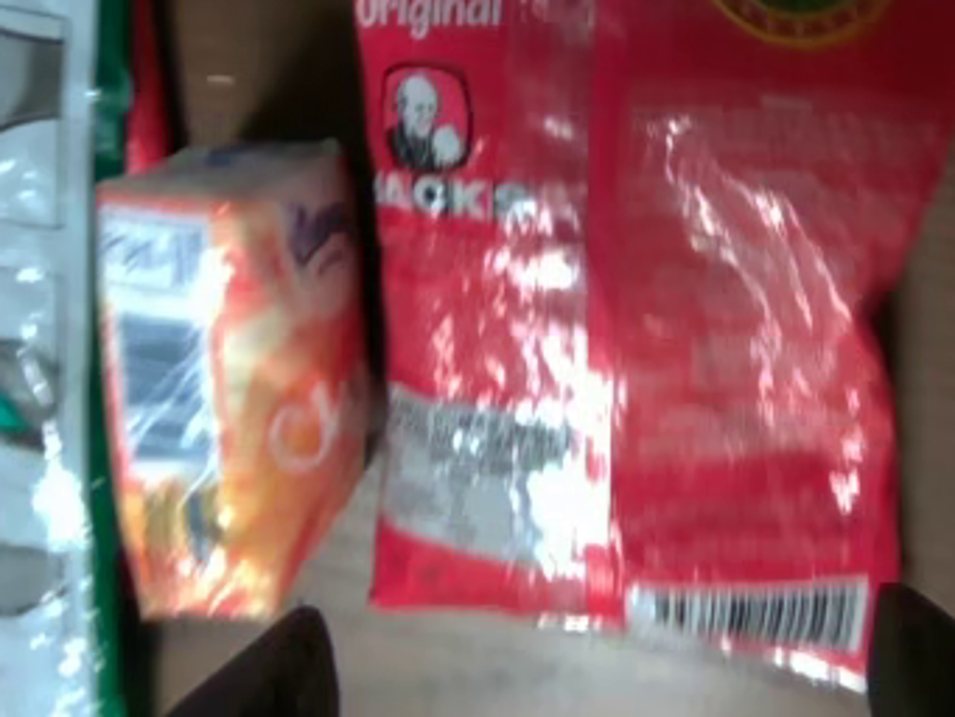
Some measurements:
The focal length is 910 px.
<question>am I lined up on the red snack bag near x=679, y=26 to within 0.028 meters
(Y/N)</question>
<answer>N</answer>
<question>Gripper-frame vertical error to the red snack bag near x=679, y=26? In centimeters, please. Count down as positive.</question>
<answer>-5.8</answer>
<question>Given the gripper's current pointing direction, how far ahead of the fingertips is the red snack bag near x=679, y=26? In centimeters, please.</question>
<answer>6.6</answer>
